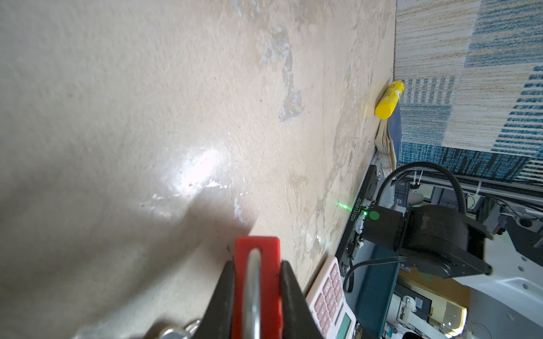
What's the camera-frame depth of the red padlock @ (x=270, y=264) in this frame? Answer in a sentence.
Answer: The distance between the lens and the red padlock @ (x=270, y=264) is 8.4 cm.
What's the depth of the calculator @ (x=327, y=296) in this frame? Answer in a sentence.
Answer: The distance between the lens and the calculator @ (x=327, y=296) is 24.6 cm.
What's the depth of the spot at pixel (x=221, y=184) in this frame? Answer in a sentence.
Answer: The distance between the lens and the spot at pixel (x=221, y=184) is 10.5 cm.
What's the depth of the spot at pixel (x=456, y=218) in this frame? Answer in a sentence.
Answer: The distance between the lens and the spot at pixel (x=456, y=218) is 26.2 cm.
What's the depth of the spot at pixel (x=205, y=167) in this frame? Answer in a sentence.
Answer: The distance between the lens and the spot at pixel (x=205, y=167) is 9.6 cm.
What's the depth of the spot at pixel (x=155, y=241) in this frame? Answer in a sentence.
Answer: The distance between the lens and the spot at pixel (x=155, y=241) is 8.4 cm.
